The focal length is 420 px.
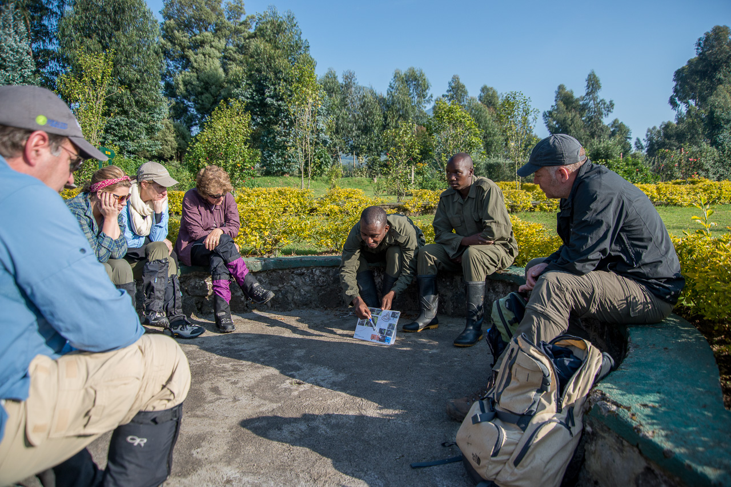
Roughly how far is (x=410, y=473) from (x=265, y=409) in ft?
3.52

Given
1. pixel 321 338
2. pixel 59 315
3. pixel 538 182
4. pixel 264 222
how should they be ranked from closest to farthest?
pixel 59 315, pixel 538 182, pixel 321 338, pixel 264 222

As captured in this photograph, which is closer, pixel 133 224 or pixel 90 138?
pixel 133 224

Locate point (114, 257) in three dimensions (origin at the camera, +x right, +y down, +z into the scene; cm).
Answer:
(-227, 13, 383)

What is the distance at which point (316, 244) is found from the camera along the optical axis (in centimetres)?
603

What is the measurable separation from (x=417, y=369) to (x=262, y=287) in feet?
7.69

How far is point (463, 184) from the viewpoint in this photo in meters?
4.48

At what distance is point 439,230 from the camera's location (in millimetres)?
4629

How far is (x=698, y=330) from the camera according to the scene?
2.42m

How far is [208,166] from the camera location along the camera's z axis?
4.73 m

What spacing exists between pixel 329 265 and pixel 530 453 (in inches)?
137

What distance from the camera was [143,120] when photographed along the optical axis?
88.8 feet

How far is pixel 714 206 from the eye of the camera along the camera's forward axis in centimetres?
1091

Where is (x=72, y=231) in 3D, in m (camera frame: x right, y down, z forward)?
(-1.01, -0.04, 1.45)

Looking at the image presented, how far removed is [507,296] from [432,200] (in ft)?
27.9

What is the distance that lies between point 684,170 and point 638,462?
22914mm

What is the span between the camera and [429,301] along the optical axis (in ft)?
13.9

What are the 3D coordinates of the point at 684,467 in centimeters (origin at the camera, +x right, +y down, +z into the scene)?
(102, 72, 136)

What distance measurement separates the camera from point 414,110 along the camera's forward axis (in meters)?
42.6

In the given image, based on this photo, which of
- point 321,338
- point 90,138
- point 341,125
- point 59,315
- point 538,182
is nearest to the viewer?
point 59,315

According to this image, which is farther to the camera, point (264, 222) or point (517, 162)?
point (517, 162)

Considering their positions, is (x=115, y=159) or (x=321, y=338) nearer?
(x=321, y=338)

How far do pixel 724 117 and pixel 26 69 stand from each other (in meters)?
47.0
